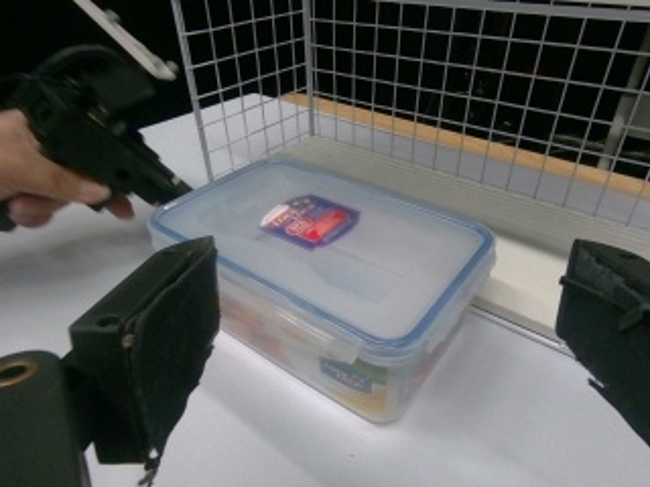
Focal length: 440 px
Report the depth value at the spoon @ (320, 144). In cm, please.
can't see any spoon
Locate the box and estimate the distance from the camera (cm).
(326, 283), 22.4 cm
